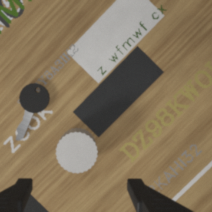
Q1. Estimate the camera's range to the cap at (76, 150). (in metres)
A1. 0.174 m

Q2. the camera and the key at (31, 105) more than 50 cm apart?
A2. nope

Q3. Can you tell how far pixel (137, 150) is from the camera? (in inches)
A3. 7.8 in

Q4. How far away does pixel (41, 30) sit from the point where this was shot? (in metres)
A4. 0.188 m

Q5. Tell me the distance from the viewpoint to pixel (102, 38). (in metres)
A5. 0.192 m

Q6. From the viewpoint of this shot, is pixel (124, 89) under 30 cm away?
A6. yep

